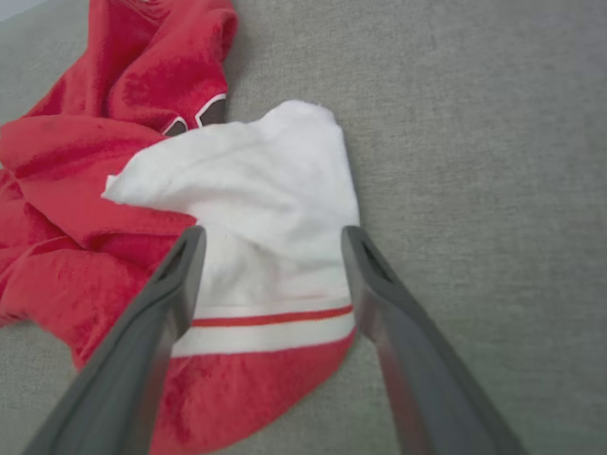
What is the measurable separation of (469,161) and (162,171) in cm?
12.7

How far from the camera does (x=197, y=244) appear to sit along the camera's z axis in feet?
0.310

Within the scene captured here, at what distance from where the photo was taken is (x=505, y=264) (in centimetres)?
13.5

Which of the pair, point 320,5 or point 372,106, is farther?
point 320,5

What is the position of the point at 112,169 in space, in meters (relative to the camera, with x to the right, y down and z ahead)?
(-0.100, -0.030, 0.167)

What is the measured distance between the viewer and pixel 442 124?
15.7cm

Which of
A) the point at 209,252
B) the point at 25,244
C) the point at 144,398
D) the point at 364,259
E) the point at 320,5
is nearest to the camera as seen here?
the point at 144,398

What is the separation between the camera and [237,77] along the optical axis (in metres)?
0.200

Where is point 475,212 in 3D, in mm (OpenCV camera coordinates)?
(68, -6, 142)

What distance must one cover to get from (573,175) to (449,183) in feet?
0.147

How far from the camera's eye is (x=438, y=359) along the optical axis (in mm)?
70

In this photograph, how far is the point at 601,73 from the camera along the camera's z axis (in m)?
0.150

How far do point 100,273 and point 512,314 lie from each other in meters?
0.161

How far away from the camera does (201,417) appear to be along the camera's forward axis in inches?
4.80

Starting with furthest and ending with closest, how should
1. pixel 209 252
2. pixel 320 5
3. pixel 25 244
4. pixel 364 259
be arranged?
pixel 320 5, pixel 25 244, pixel 209 252, pixel 364 259

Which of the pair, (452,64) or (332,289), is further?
(452,64)

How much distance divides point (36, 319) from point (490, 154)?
0.204 metres

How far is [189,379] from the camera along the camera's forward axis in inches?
4.85

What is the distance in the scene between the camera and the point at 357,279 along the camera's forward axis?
3.65 inches

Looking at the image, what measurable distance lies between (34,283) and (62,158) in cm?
7.3

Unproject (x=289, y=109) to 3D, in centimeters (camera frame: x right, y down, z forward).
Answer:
(-0.7, -5.6, 16.0)

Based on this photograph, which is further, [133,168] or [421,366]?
[133,168]

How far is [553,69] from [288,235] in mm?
138
